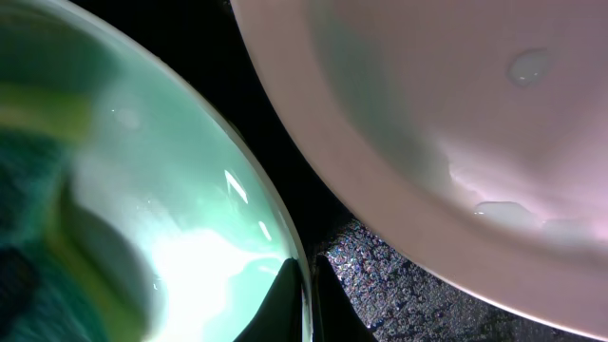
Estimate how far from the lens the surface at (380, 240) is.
9.9 cm.
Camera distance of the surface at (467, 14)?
7.2 cm.
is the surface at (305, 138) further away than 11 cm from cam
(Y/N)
N.
